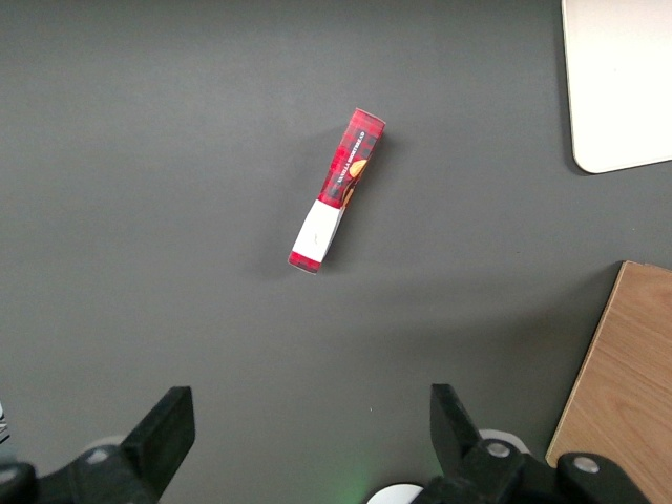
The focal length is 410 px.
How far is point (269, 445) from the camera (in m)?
0.70
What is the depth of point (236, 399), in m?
0.68
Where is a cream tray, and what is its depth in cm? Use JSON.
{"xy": [618, 84], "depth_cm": 56.5}
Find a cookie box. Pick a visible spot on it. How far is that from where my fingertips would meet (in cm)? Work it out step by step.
Where the fingertips would meet: at (308, 387), depth ≈ 16.3 cm
Cookie box: at (338, 191), depth ≈ 51.7 cm
Forward = object depth - fingertip depth = 51.7 - 16.3 = 35.4 cm
Right of the fingertips ≈ 1.2 cm
Down from the fingertips ≈ -13.6 cm
Total distance = √(forward² + right² + down²) = √(35.4² + 1.2² + (-13.6)²) = 37.9 cm
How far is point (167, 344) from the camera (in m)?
0.67
